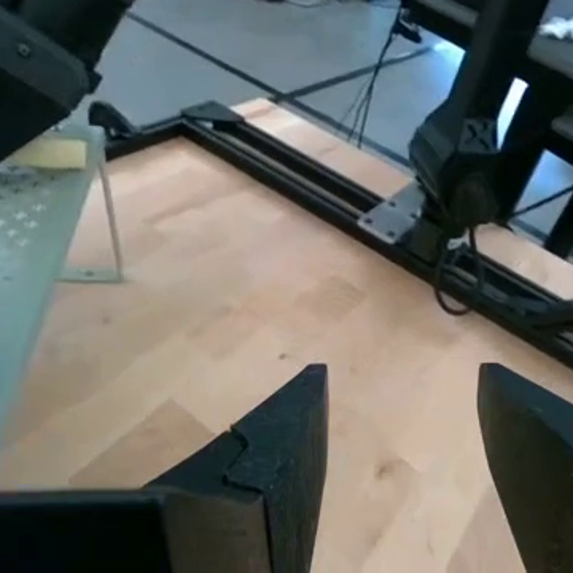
For the thin pale cream stick at (59, 155), what's the left/right correction for the gripper? (Unit: inches)
Roughly 8.0 in to the left for the thin pale cream stick at (59, 155).

How far does the hand need to go straight ahead to be even with the thin pale cream stick at (59, 155)? (Unit: inches)
About 9.8 in, forward only.

